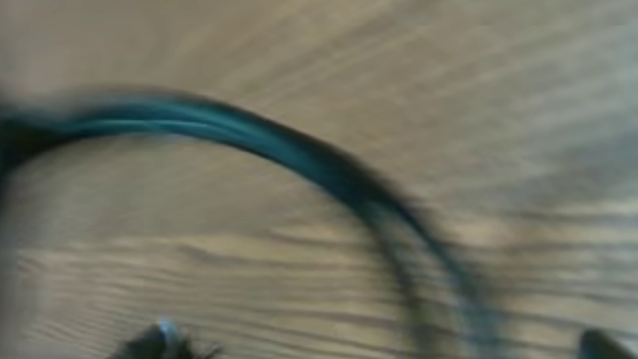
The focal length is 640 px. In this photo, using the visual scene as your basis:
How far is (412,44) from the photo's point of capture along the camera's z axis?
26.8 centimetres

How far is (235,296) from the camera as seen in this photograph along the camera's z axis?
0.331 meters

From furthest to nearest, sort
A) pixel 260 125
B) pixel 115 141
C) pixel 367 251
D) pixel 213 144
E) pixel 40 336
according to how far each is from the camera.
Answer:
pixel 40 336 → pixel 115 141 → pixel 213 144 → pixel 260 125 → pixel 367 251

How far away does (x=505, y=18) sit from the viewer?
9.30 inches

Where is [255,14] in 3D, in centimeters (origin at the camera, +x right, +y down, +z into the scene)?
(-3.4, -9.0, 34.9)

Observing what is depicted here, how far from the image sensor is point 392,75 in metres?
0.273

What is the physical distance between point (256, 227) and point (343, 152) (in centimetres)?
6.6

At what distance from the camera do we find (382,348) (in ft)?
0.859

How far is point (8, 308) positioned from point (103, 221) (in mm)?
146

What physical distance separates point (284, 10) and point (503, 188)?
161 mm

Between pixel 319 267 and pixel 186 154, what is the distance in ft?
0.416

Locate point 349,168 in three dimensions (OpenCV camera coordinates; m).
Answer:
(0.014, -0.005, 0.285)

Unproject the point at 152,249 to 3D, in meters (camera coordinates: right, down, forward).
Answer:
(-0.095, 0.040, 0.390)

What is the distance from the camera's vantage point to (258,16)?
0.346 metres

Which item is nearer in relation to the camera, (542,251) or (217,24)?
(542,251)

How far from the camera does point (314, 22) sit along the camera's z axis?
31.4 centimetres

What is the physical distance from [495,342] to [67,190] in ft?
1.144

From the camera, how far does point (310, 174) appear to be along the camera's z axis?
30.2cm

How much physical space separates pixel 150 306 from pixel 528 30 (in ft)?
0.867

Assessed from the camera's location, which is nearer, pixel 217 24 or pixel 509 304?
pixel 509 304

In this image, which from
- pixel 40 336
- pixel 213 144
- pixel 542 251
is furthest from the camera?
pixel 40 336

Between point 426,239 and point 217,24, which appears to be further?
point 217,24

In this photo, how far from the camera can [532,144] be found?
0.731ft
